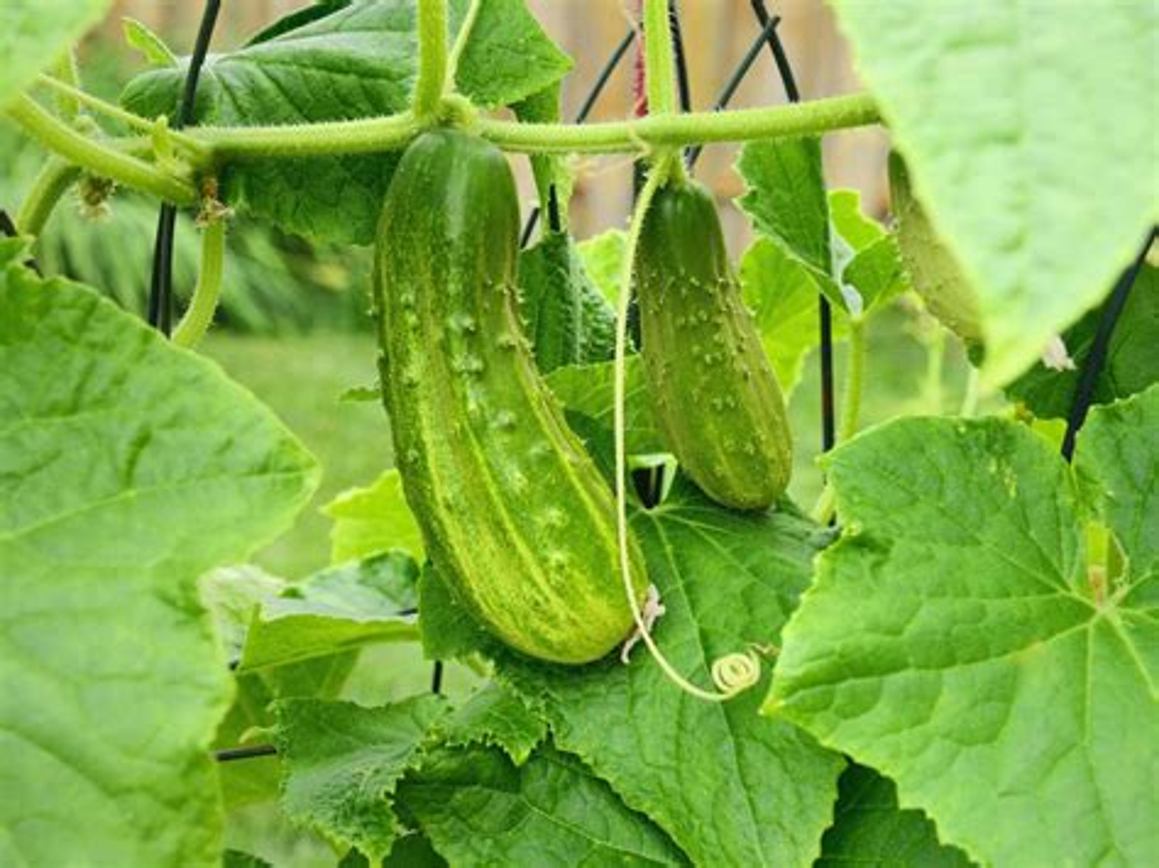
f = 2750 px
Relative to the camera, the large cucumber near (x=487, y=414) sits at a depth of 70.4 centimeters.
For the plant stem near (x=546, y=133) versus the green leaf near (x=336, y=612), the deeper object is the green leaf.
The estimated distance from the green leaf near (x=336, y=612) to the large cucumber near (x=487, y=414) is 16.5 centimeters.
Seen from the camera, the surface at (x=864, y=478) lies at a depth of 70.4 centimeters.
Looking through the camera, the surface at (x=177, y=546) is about 61.6 centimeters away.
